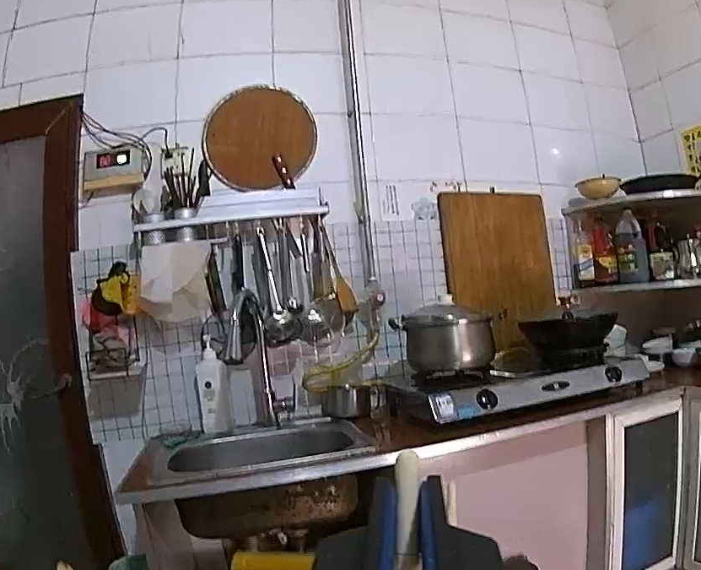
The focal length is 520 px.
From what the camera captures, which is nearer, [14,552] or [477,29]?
[14,552]

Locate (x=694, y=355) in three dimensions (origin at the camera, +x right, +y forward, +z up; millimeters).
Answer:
(1199, 1522, -216)

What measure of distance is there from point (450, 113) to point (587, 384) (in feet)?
3.57

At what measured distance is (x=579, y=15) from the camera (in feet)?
6.77

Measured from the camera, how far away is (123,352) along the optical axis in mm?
1306

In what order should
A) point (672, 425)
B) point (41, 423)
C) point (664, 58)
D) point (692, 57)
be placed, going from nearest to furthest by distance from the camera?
point (672, 425) < point (41, 423) < point (692, 57) < point (664, 58)

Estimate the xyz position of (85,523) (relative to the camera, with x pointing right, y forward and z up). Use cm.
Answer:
(-87.9, 139.4, -72.5)

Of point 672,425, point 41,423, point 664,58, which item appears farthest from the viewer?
point 664,58

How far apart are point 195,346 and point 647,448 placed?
1370 millimetres

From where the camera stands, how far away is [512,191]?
1856 mm

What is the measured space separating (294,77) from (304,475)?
51.35 inches

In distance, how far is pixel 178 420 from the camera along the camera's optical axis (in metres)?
1.50

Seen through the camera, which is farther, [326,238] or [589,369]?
[326,238]

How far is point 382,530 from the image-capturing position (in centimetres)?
9.3

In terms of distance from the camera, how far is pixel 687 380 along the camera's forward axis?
1.35 m

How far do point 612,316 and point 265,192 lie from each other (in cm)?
111.9

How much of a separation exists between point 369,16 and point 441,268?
997 millimetres

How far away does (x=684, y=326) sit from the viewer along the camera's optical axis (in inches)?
70.37

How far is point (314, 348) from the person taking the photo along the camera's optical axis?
62.01 inches

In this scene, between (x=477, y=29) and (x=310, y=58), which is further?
(x=477, y=29)

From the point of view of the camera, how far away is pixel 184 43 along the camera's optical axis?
161.0 cm

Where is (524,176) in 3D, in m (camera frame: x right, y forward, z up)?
(0.648, 1.878, 0.424)

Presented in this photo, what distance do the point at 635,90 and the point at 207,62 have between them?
1.83 meters
